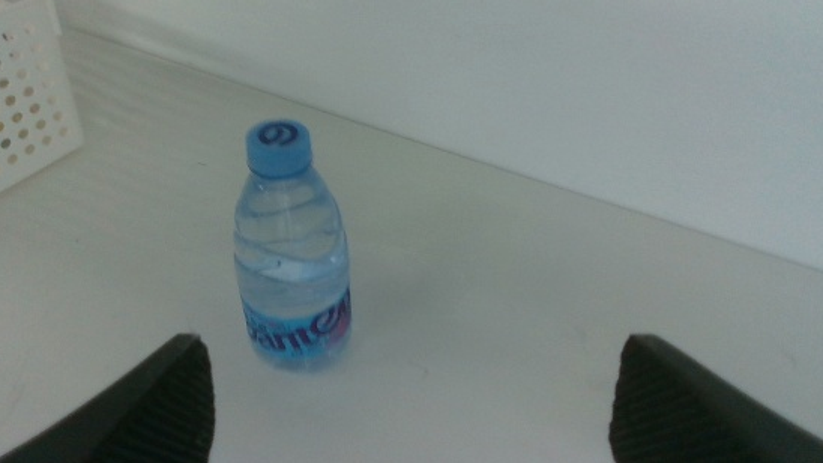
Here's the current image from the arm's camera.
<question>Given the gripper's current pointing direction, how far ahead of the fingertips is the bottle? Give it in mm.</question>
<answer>205</answer>
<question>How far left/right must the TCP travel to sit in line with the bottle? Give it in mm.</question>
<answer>51 left</answer>
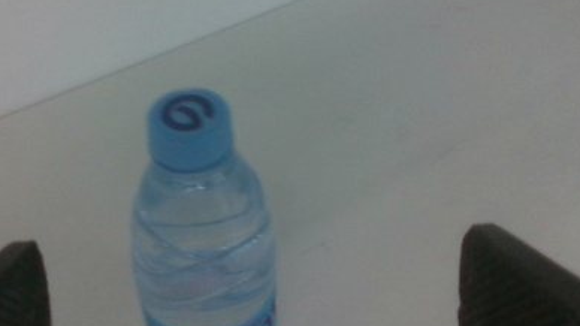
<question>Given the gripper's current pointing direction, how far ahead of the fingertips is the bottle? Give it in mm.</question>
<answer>128</answer>
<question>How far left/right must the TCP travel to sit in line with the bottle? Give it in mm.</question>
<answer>17 left</answer>
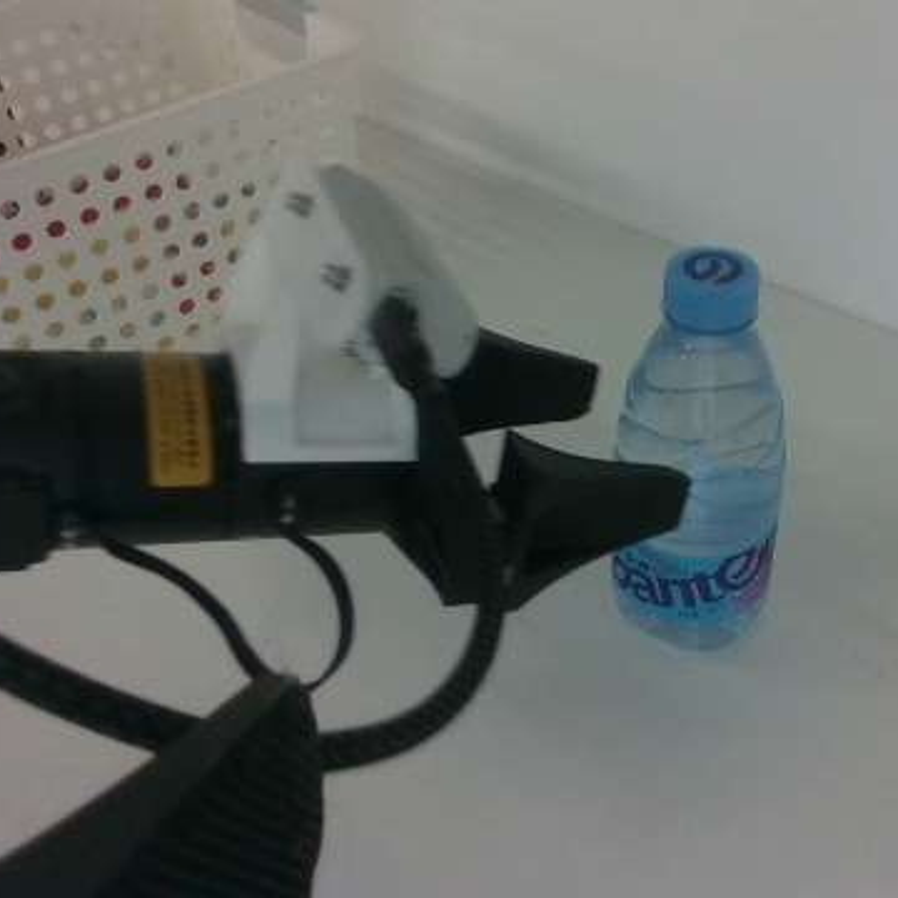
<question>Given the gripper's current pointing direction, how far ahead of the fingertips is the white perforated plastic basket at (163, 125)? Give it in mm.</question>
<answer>402</answer>
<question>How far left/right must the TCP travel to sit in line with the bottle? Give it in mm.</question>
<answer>25 right</answer>
